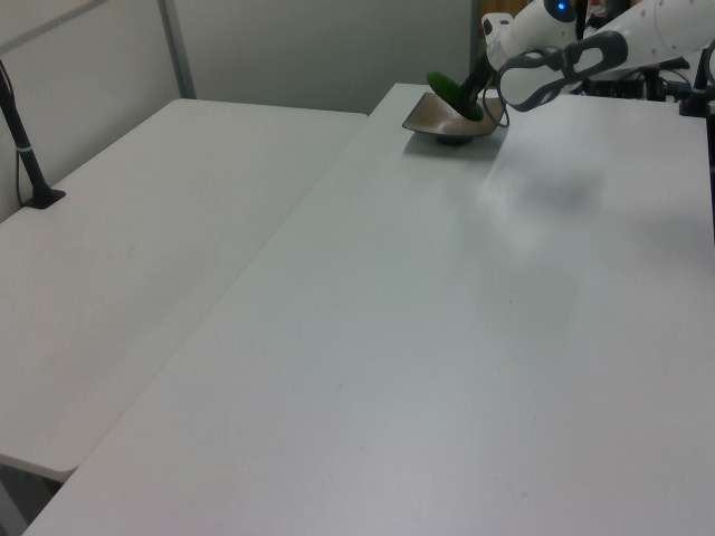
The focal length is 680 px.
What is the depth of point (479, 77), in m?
1.438
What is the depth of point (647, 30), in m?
1.077
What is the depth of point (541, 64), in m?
1.204
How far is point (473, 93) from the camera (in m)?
1.458
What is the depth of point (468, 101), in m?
1.470
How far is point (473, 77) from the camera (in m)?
1.469
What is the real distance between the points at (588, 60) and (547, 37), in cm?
15.7
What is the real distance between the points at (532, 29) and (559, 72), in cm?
13.8
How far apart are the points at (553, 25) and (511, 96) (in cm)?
14.6
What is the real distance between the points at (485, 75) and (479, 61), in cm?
3.1
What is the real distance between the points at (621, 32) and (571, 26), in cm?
17.1
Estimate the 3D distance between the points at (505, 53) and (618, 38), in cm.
28.4
